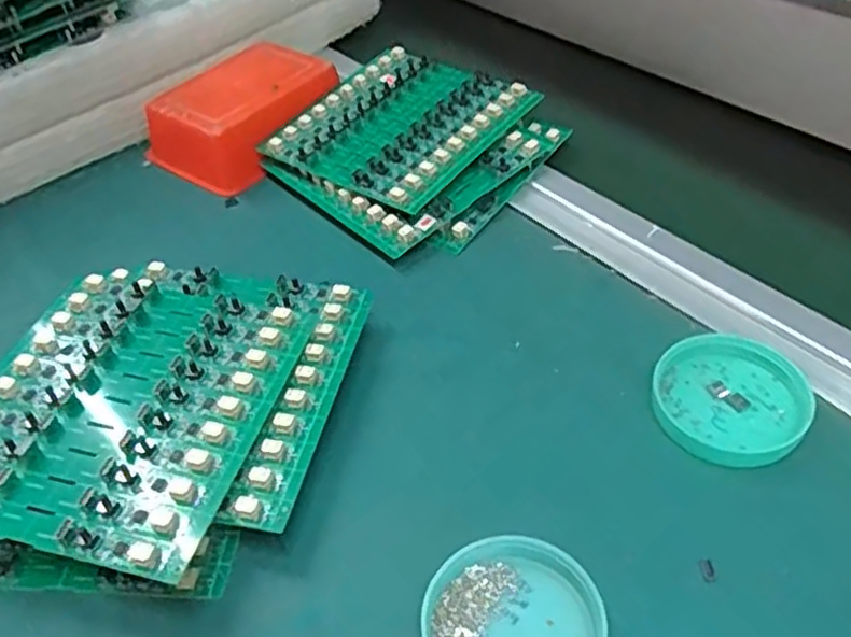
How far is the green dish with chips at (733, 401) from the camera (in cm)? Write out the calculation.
Opposite edges: (651, 403), (816, 403)
Physical span ≈ 7.4 cm
Apparent span = 816 - 651 = 165 px
Focal length ≈ 750 px
Distance = focal length * physical span / apparent span = 750 * 7.4 / 165 = 33.6 cm
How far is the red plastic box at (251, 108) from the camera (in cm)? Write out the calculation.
Opposite edges: (284, 46), (179, 177)
Physical span ≈ 11.7 cm
Apparent span = sqrt((284 - 179)^2 + (177 - 46)^2) = 168 px
Distance = focal length * physical span / apparent span = 750 * 11.7 / 168 = 52.2 cm
